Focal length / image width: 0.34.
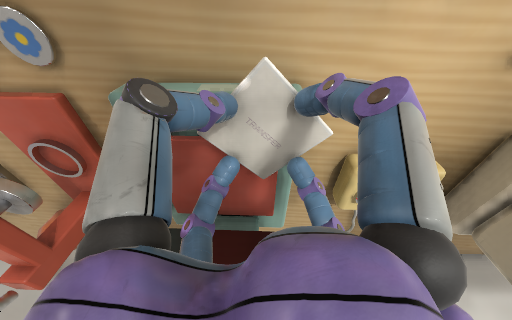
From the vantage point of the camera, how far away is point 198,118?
0.106 metres

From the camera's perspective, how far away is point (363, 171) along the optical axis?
0.216 feet

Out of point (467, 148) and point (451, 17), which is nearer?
point (451, 17)

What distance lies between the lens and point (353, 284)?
2.6 cm

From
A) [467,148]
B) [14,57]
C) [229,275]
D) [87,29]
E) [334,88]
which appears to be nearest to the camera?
[229,275]

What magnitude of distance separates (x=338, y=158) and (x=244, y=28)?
0.744 feet

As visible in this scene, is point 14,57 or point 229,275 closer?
point 229,275

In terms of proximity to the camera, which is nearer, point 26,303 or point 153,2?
point 153,2

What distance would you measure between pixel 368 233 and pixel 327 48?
0.690ft

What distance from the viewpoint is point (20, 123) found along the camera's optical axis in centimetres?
25.9

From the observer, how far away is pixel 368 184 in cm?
6.1

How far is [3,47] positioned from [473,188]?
67.0 centimetres

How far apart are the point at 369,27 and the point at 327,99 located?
143 mm

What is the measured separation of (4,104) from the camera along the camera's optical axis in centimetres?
24.1

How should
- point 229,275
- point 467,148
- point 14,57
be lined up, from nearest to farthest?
point 229,275, point 14,57, point 467,148

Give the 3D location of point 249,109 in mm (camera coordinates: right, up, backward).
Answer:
(-6, 43, -158)

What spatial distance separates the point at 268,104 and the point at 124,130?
0.363ft

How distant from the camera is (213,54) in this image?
0.210 meters

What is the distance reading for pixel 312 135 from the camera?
173 millimetres

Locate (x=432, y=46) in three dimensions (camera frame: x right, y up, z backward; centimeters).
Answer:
(18.7, 12.1, -19.7)

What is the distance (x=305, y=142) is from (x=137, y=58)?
0.703 ft

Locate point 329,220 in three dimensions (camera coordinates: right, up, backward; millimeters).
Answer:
(61, -50, -154)

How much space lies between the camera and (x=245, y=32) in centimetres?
19.5
